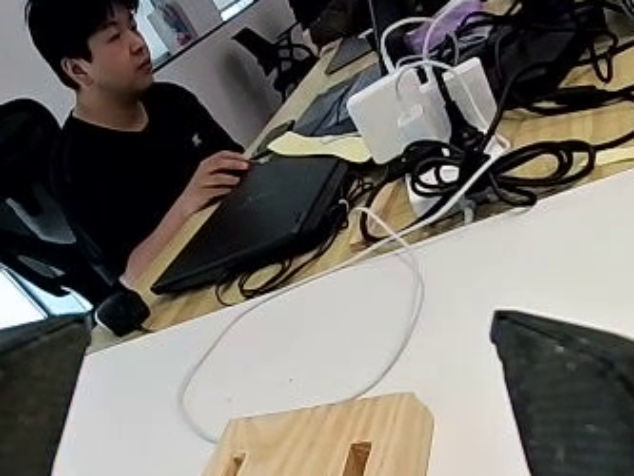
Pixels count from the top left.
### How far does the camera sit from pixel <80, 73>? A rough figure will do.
113 cm

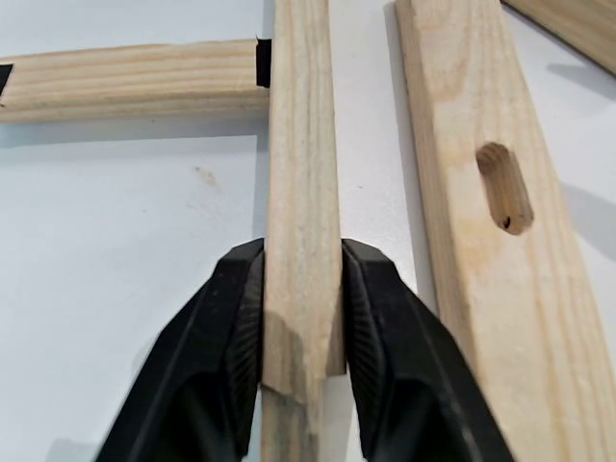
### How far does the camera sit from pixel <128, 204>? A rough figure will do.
12 cm

